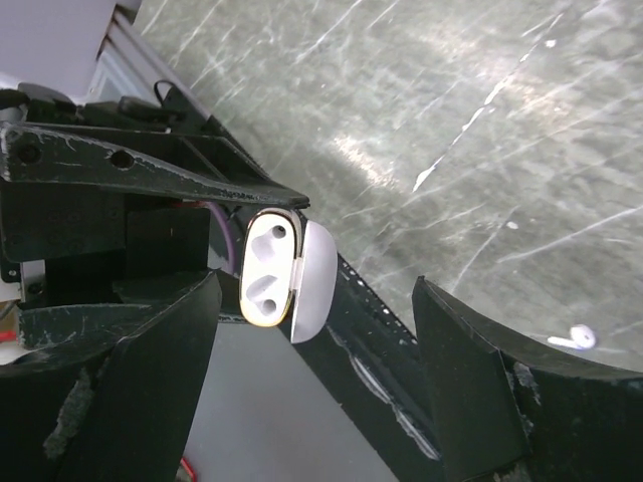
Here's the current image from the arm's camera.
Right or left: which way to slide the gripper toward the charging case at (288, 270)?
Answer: left
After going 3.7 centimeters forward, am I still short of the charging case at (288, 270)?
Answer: No.
